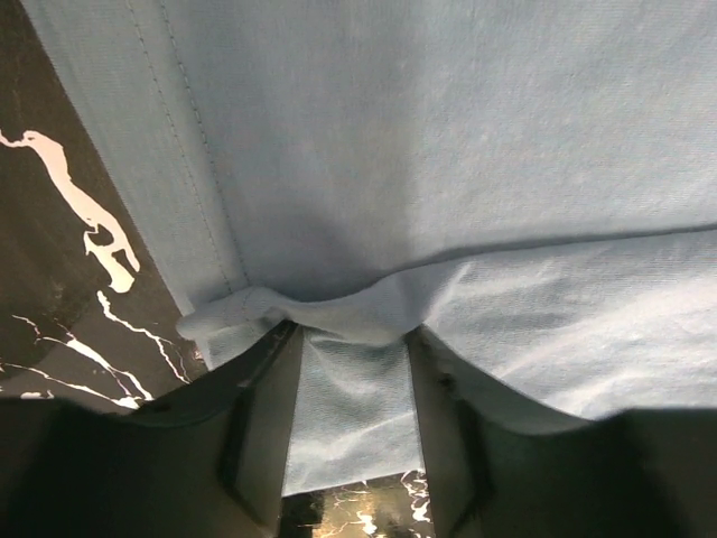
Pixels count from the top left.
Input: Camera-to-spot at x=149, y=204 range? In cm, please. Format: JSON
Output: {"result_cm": 11.9}
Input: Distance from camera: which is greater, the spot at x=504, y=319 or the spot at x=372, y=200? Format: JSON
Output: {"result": "spot at x=504, y=319"}
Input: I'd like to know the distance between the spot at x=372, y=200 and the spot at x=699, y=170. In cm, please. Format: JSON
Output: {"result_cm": 9.6}
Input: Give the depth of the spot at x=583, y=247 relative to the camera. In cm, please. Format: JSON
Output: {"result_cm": 13.8}
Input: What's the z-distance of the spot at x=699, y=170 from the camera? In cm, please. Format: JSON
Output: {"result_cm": 12.6}
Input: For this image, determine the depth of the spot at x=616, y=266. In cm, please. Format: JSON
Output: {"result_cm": 13.9}
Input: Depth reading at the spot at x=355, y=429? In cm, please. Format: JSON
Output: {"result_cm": 17.4}
